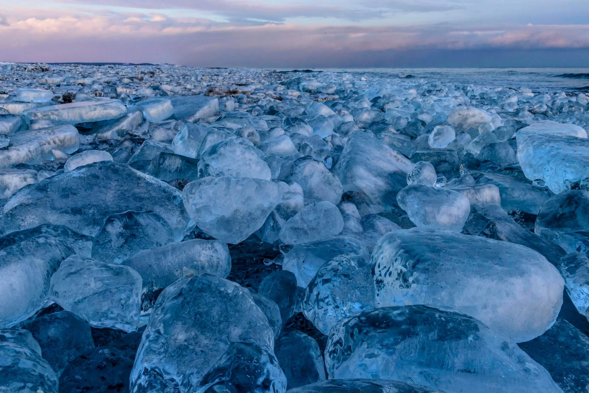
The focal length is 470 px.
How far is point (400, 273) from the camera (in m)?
1.31
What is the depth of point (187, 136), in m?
2.47
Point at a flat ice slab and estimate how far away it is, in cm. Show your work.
Position in the image: (77, 112)
Edges: (25, 116), (125, 109)
Size in the image = √((125 − 25)² + (116 − 109)²) = 100 px
True size ≈ 70.0 cm
Distance = focal length × true size / size in the image = 470 × 70.0 / 100 = 329.0 cm
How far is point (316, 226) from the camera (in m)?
1.74
